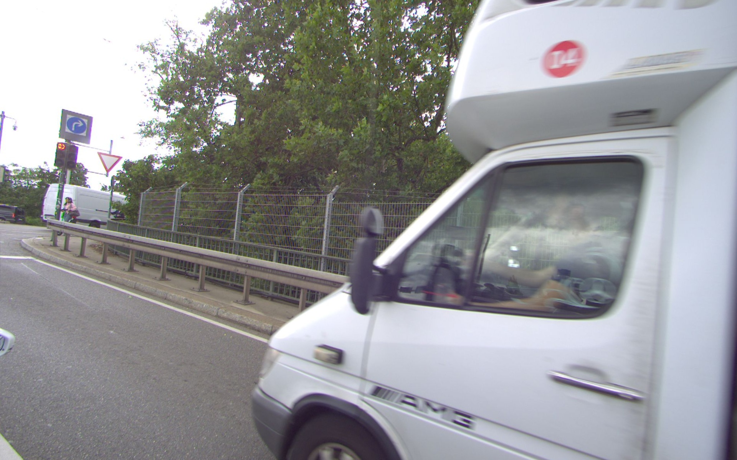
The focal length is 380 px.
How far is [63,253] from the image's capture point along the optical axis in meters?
10.6

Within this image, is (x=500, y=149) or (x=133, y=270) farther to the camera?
(x=133, y=270)

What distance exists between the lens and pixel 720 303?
1.09 meters

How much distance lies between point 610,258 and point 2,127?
104 ft

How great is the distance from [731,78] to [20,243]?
18079 mm

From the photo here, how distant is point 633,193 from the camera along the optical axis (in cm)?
142

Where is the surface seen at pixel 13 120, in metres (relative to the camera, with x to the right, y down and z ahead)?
(-21.38, -6.90, 22.71)

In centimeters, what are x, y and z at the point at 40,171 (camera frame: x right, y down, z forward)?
(-4081, -825, 4680)

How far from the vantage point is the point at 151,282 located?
772 centimetres

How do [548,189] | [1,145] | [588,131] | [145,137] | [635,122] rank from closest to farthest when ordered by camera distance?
[635,122]
[588,131]
[548,189]
[145,137]
[1,145]

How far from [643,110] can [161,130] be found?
914 inches

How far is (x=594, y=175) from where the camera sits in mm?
1427

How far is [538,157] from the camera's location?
1.43m

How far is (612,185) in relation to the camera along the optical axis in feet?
4.89

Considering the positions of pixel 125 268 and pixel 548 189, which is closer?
pixel 548 189

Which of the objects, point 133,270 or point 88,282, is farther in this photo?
point 133,270

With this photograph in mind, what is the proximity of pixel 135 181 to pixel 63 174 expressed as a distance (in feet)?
113

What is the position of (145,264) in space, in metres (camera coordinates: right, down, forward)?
(-5.90, 0.61, 9.94)

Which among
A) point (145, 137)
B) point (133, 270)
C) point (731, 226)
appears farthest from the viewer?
point (145, 137)

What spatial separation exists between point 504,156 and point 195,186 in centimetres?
1266

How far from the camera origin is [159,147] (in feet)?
64.1

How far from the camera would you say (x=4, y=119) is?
2250 centimetres

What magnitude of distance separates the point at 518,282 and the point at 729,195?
705mm
